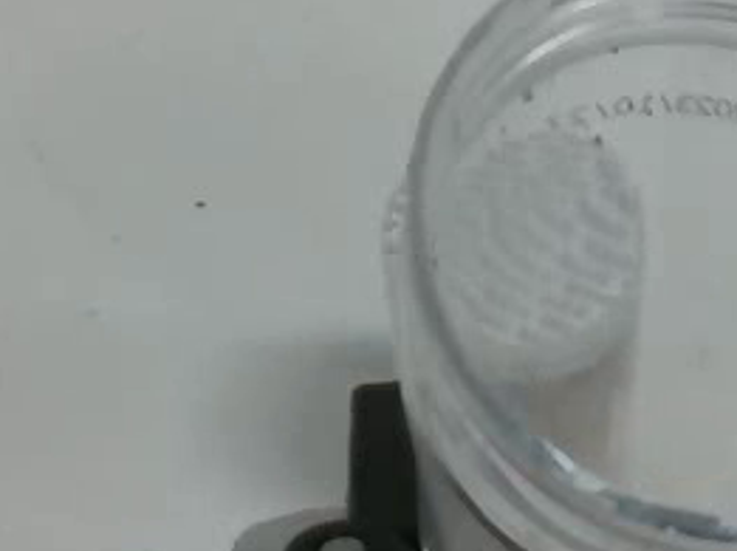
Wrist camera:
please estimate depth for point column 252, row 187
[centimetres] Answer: About 58.1 cm from the camera.
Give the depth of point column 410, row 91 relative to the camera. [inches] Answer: The depth is 23.7 in.
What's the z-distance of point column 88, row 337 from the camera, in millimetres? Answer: It's 551 mm away.
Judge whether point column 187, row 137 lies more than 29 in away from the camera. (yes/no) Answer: no
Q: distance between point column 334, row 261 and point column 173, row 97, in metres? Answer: I get 0.095 m.
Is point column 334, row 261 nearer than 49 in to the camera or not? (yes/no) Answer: yes
